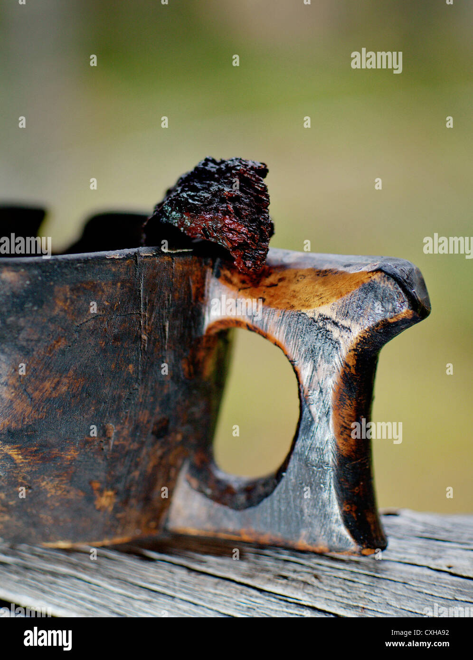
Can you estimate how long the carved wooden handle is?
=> roughly 8.0 cm
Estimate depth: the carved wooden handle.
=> roughly 25.1 cm
